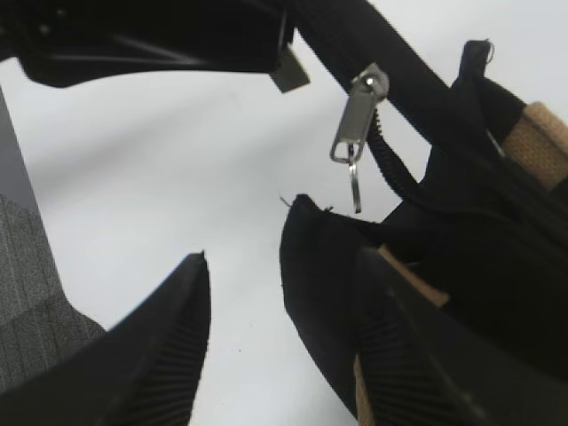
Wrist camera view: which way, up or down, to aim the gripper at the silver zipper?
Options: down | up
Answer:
up
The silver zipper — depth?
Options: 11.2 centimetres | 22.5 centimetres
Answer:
11.2 centimetres
